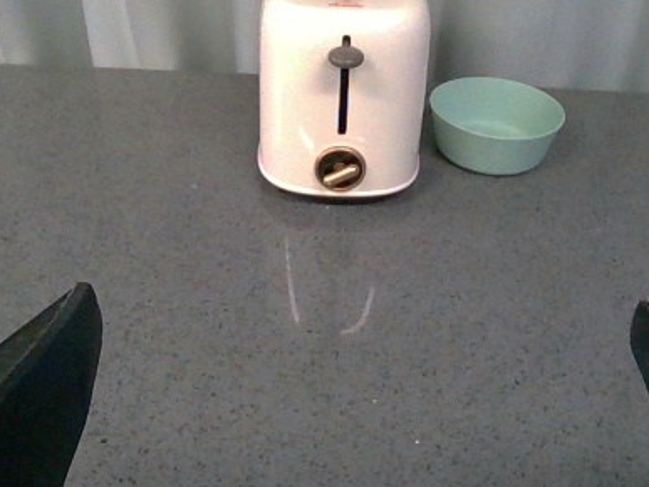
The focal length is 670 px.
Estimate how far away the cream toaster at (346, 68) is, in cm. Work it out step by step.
Physical size ~ 12.5 cm
Opposite edges: (260, 67), (426, 70)
Size in pixels = sqrt((426 - 260)**2 + (70 - 67)**2) = 166 px
Distance from the camera = focal length * physical size / size in pixels = 670 * 12.5 / 166 = 50.5 cm
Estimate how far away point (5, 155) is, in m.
0.623
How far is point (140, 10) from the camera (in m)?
0.737
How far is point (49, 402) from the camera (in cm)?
8.4
